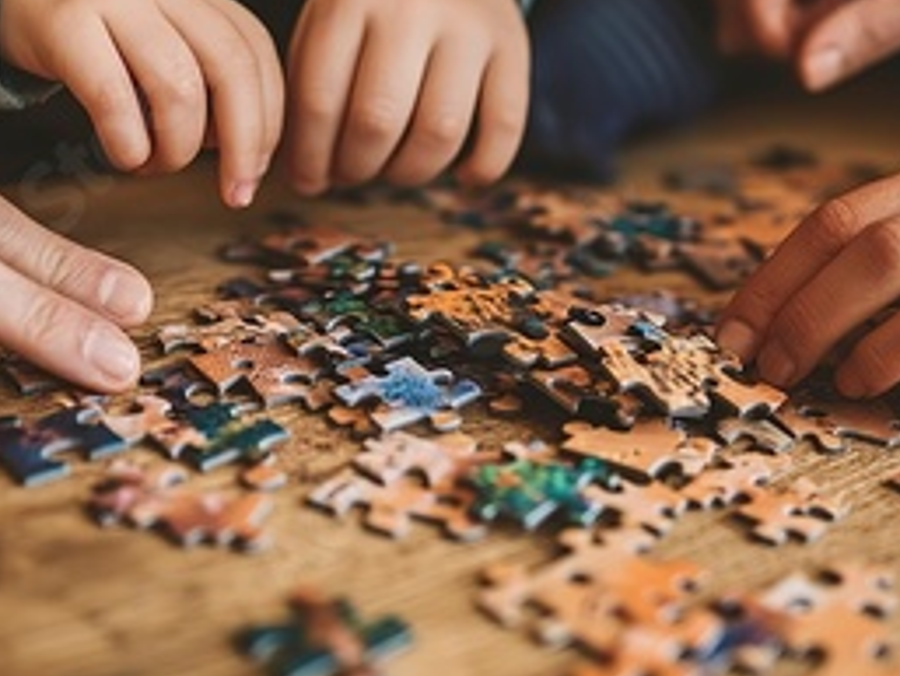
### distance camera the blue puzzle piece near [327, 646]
47.6 cm.

